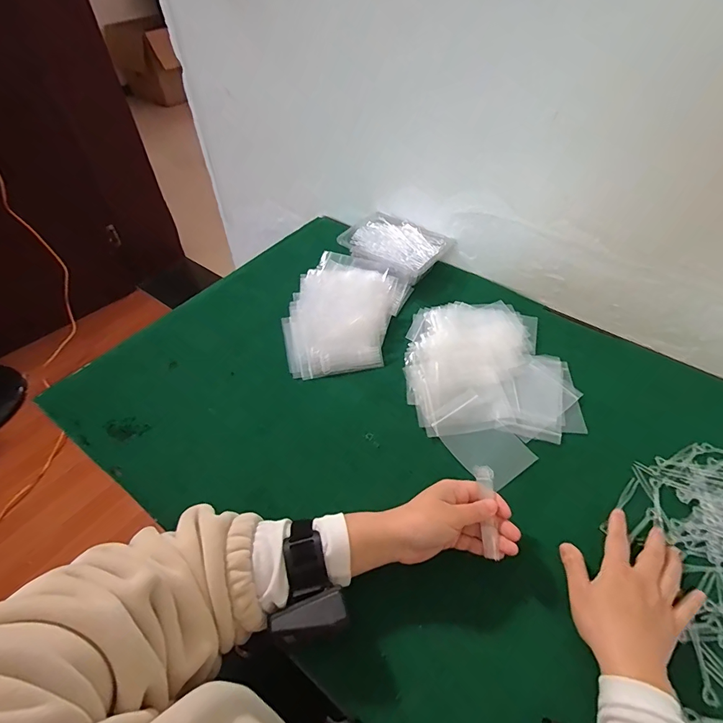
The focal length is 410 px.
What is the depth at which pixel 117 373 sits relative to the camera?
57.4 centimetres

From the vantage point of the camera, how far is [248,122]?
841mm

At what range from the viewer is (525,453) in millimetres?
508

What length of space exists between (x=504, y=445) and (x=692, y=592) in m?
0.220

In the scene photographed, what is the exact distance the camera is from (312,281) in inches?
26.00

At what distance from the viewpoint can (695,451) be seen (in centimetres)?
51.0

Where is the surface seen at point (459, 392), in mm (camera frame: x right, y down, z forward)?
(132, 42, 557)

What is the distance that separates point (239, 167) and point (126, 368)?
0.565 metres

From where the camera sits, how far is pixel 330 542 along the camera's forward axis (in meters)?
0.379

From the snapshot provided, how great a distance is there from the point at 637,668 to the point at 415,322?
467 millimetres

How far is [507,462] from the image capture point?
505 millimetres

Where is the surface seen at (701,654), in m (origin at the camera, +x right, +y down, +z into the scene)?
(0.308, 0.266, 0.372)

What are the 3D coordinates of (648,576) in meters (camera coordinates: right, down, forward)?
(0.269, 0.201, 0.385)

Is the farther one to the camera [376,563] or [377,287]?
[377,287]

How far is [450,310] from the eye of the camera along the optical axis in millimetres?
655

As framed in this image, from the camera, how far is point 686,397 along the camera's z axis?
0.733 m

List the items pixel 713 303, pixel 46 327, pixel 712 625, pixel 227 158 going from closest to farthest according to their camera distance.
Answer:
pixel 712 625 → pixel 713 303 → pixel 227 158 → pixel 46 327

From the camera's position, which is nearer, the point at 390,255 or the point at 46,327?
the point at 390,255

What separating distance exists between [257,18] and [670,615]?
3.221 feet

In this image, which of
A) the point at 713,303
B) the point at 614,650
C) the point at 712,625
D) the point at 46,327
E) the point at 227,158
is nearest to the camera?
the point at 614,650

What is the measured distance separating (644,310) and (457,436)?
354 millimetres

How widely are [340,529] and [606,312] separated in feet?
1.731

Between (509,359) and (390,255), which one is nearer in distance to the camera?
(509,359)
